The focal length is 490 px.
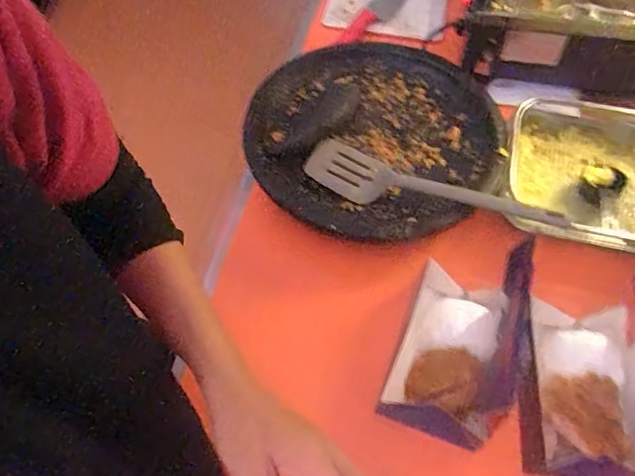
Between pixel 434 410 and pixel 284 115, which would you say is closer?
pixel 434 410

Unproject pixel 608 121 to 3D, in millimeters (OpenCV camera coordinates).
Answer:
(407, -163, 688)

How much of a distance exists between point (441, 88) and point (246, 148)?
30.4cm

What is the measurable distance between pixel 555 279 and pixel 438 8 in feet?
1.881

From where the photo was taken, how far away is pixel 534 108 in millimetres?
701

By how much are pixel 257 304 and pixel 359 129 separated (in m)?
0.283

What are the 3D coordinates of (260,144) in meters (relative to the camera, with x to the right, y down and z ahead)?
(-0.076, -0.125, 0.657)

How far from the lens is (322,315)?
61.6cm

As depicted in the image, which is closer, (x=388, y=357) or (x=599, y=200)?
(x=388, y=357)

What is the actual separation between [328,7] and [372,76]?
0.692 feet

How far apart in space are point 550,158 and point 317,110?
340mm

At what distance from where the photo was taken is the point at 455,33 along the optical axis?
30.81 inches

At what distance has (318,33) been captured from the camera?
0.894m

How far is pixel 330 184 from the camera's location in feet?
2.084

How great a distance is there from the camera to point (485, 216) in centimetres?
58.1

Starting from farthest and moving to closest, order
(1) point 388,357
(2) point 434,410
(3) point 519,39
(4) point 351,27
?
(4) point 351,27 → (3) point 519,39 → (1) point 388,357 → (2) point 434,410

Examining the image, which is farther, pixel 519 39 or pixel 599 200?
pixel 519 39

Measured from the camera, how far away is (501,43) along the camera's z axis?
2.405ft

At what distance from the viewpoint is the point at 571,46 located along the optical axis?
0.696 metres

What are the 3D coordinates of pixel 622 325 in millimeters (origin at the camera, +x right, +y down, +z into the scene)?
(330, 94, 531)

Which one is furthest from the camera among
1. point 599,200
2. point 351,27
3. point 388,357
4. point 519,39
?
point 351,27

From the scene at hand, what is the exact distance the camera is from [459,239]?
1.907 ft

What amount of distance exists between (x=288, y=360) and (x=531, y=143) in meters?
0.454
